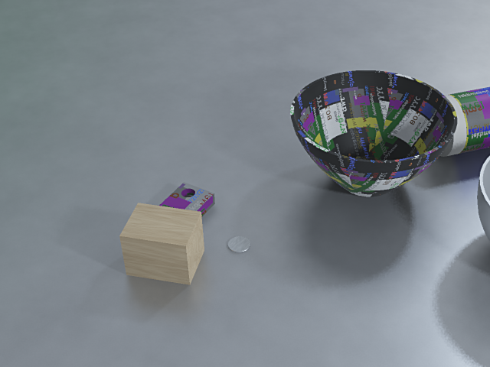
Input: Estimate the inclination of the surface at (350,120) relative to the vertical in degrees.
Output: 35 deg
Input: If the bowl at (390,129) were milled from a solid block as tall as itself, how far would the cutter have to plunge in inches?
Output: 3 in
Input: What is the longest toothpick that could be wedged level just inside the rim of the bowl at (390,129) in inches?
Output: 6 in
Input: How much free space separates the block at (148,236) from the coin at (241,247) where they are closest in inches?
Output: 1 in
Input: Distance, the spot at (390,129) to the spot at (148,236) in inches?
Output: 12 in
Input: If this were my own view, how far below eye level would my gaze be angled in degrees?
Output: 39 deg
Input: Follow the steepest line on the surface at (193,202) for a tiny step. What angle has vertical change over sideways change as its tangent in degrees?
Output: 0 deg
